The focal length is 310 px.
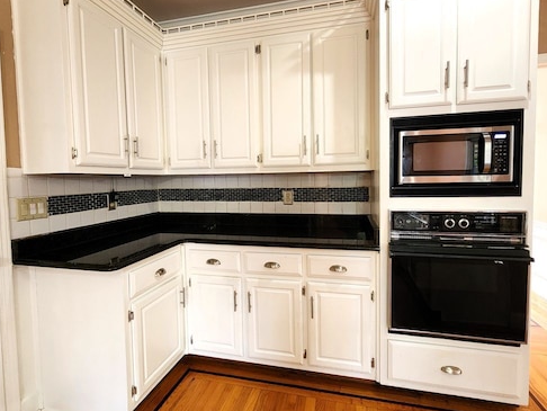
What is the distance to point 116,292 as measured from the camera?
5.14 ft

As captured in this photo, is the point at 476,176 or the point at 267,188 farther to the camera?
the point at 267,188

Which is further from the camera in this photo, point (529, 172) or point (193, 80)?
point (193, 80)

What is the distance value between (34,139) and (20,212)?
1.34ft

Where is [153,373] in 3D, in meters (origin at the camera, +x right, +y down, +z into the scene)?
(-0.71, 0.99, 1.85)

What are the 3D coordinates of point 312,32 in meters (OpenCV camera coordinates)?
(0.27, -1.20, 2.09)

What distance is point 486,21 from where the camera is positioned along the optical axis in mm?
1564

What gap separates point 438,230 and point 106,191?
2.30 metres

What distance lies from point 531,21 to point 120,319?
2.55 meters

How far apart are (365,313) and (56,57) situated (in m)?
2.23

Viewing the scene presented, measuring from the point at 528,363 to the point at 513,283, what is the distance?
454 mm

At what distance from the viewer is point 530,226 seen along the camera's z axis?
1.63 meters

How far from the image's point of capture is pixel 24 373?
1.71 m

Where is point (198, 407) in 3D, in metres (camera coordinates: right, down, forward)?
(-0.43, 1.16, 1.81)

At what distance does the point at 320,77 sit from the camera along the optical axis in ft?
6.91

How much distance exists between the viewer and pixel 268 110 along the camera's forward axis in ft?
7.28

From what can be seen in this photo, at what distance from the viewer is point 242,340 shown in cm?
212

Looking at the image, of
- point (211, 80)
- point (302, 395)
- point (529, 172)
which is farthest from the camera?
point (211, 80)

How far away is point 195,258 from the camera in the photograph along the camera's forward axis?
2.14 meters

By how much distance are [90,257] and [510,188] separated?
229 centimetres

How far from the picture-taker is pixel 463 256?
5.37 feet

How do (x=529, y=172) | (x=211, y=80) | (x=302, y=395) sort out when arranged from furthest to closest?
(x=211, y=80)
(x=302, y=395)
(x=529, y=172)
